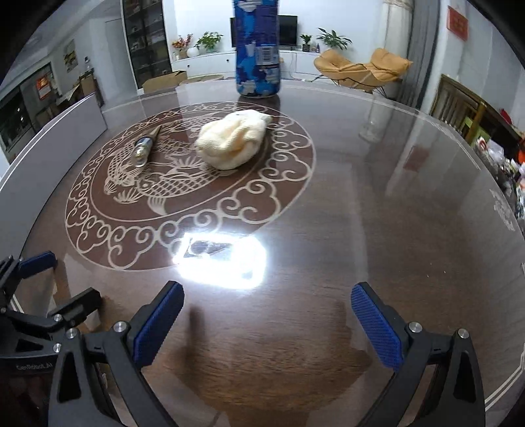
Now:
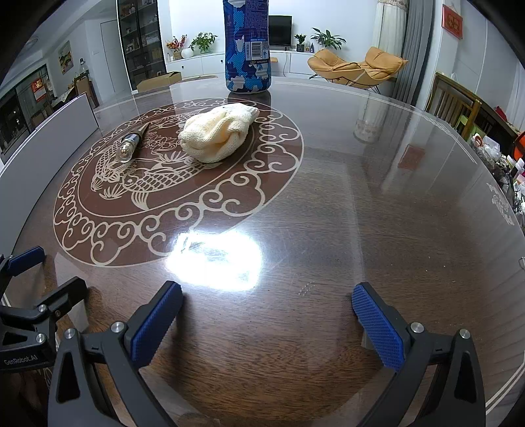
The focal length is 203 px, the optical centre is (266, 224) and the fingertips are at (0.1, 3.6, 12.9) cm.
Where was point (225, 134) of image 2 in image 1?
[240, 142]
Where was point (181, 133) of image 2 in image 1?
[197, 140]
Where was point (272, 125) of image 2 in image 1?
[284, 132]
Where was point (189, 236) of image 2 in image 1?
[209, 242]
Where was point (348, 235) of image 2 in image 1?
[354, 240]
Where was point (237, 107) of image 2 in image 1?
[250, 115]
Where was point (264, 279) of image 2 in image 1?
[280, 283]
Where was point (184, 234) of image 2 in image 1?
[204, 240]
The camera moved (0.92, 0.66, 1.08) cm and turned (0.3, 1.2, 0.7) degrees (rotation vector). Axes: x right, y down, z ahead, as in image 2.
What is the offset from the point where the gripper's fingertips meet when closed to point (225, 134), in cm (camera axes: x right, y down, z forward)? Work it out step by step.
Same point in image 1: (240, 142)
Lens distortion: too large to triangulate
Estimated depth ≈ 18.0 cm
Right of the camera ≈ -4.1 cm
Down from the camera ≈ -8.8 cm
From the fingertips = (right, down, depth) − fingertips = (-4.1, -8.8, 18.0) − (0.1, 3.6, 12.9) = (-4.2, -12.4, 5.1) cm
Would the fingertips close on that exact spot? no
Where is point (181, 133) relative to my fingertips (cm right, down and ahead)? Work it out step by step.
Same point in image 1: (197, 140)
Lens distortion: too large to triangulate
Estimated depth ≈ 17.7 cm
Right of the camera ≈ -8.7 cm
Down from the camera ≈ -9.3 cm
From the fingertips = (right, down, depth) − fingertips = (-8.7, -9.3, 17.7) − (0.1, 3.6, 12.9) = (-8.8, -12.9, 4.8) cm
Would the fingertips close on that exact spot? no
